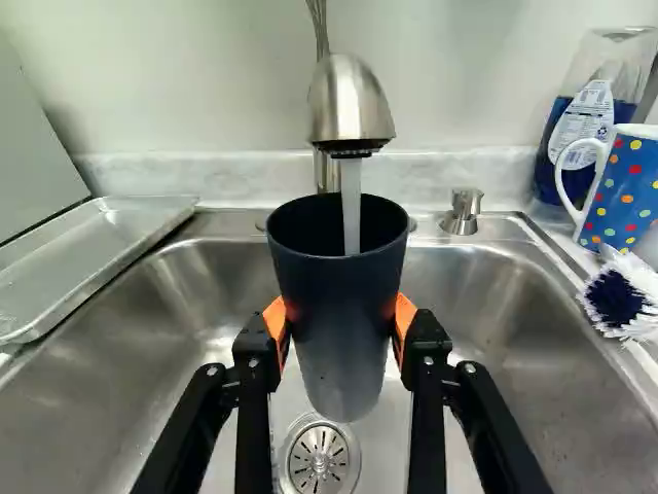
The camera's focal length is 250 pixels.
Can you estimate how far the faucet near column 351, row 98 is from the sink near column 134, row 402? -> 45.1 centimetres.
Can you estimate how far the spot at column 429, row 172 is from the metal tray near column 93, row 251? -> 55.0 centimetres.
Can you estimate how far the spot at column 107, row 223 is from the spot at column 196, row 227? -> 18.8 centimetres.
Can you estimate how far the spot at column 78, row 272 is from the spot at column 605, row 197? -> 68.1 centimetres.
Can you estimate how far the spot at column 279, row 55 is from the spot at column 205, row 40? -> 11.5 centimetres.
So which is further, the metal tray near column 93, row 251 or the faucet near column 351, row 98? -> The metal tray.
